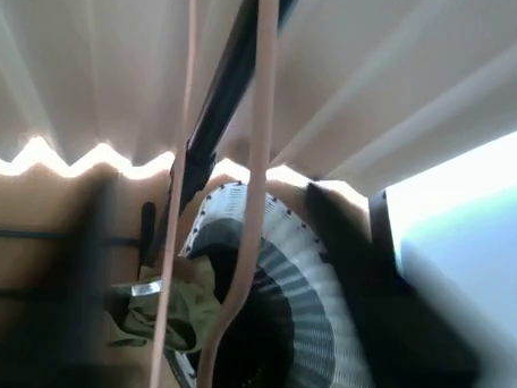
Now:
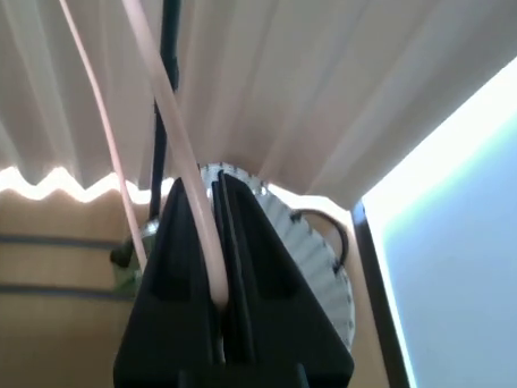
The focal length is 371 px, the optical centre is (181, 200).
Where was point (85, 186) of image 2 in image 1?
[69, 162]
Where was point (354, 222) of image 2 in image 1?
[370, 208]
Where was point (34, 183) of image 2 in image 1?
[8, 159]
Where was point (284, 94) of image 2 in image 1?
[324, 74]
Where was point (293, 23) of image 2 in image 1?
out of view
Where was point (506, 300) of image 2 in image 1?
out of view
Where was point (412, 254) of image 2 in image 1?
[437, 261]
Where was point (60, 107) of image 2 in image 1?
[37, 86]
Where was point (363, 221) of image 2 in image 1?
[380, 208]
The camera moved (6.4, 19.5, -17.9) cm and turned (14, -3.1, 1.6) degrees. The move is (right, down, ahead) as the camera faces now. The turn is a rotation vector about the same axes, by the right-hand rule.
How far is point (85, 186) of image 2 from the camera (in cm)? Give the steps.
Match in image 1: (69, 162)
Lens distortion: small
Without the rotation = (69, 162) rotated by (-14, 3.1, -1.6) degrees = (90, 256)
Parallax in y = 256 − 186 = 70 px
Pixels from centre = 256 − 200 = 56 px
Depth = (focal length × move down − pixels from centre × move ahead) ÷ parallax = (371 × 19.5 − 56 × (-17.9)) ÷ 70 = (7234.5 − (-1002.4)) ÷ 70 = 8236.9 ÷ 70 = 117.7 cm
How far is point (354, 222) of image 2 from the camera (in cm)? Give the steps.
Match in image 1: (370, 208)
Lens distortion: small
Without the rotation = (370, 208) rotated by (-14, 3.1, -1.6) degrees = (405, 297)
Parallax in y = 297 − 222 = 75 px
Pixels from centre = 297 − 200 = 97 px
Depth = (focal length × move down − pixels from centre × move ahead) ÷ parallax = (371 × 19.5 − 97 × (-17.9)) ÷ 75 = (7234.5 − (-1736.3)) ÷ 75 = 8970.8 ÷ 75 = 119.6 cm
